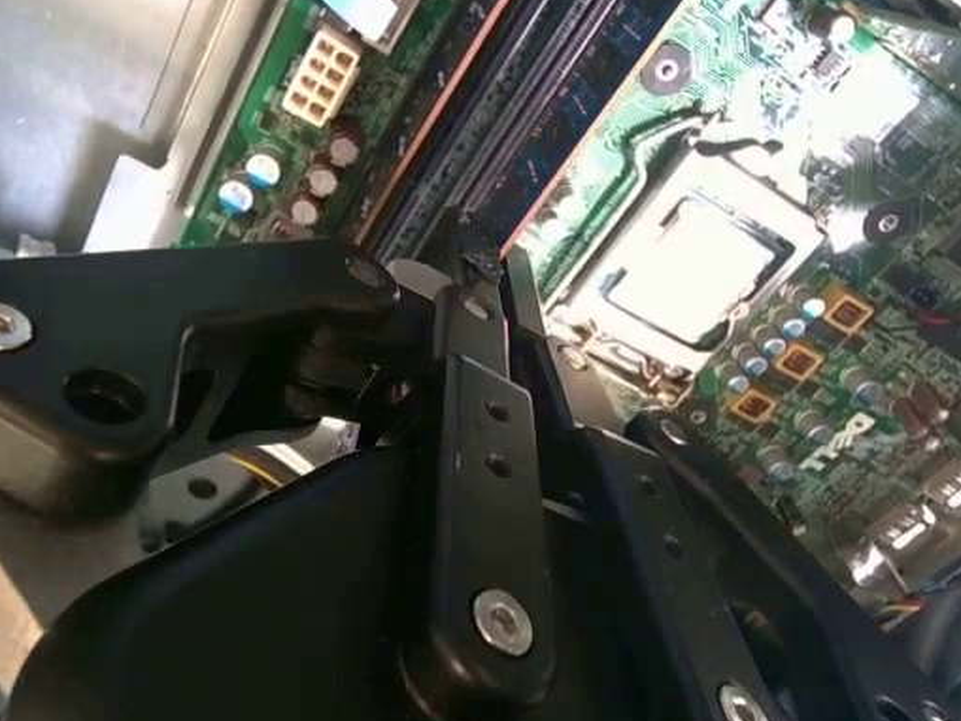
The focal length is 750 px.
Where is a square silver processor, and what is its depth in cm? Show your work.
Position in the image: (701, 248)
Endpoints: (614, 340), (769, 183)
Span in the image = sqrt((769 - 614)**2 + (340 - 183)**2) = 221 px
True span ~ 5.7 cm
Depth = focal length * true span / span in the image = 750 * 5.7 / 221 = 19.3 cm
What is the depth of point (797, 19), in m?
0.17
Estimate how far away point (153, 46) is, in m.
0.18
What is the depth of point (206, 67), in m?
0.18
